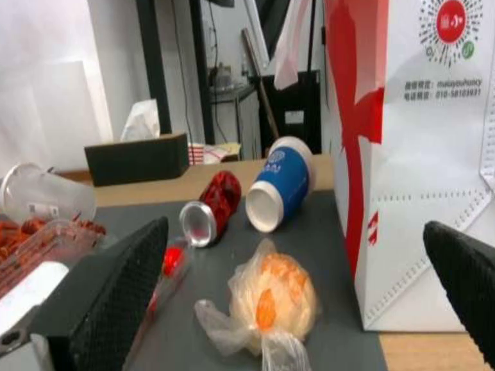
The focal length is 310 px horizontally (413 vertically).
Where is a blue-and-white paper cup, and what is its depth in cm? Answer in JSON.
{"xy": [285, 180], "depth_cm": 47.4}
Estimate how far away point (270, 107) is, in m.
2.791
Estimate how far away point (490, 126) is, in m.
0.230
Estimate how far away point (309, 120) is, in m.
2.771
